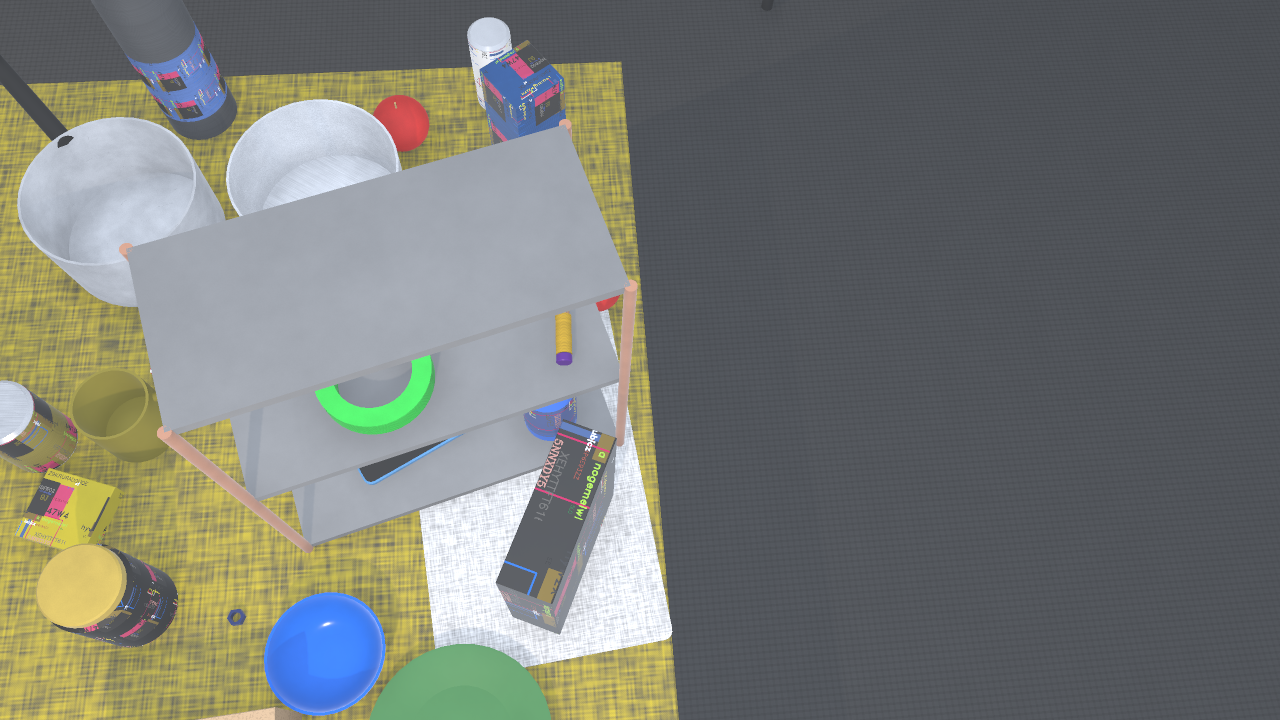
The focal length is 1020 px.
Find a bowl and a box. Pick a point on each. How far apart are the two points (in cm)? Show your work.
Bowl: at (324, 654), depth ≈ 110.2 cm
Box: at (522, 94), depth ≈ 116.9 cm
Difference across the image ≈ 65.6 cm
Depth difference = 116.9 − 110.2 = 6.7 cm
Straight-line distance = √(difference across the image² + depth difference²) = √(65.6² + 6.7²) = 65.9 cm
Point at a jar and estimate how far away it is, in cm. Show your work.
Pixel: (106, 595)
Opposite edges: (40, 575), (175, 613)
Apparent size = √((175 − 40)² + (613 − 575)²) = 140 px
Physical size ≈ 14.7 cm
Distance from the camera = focal length × physical size / apparent size = 1020 × 14.7 / 140 = 107.1 cm
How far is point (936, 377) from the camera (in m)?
2.14
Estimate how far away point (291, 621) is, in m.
1.09
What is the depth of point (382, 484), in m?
1.17
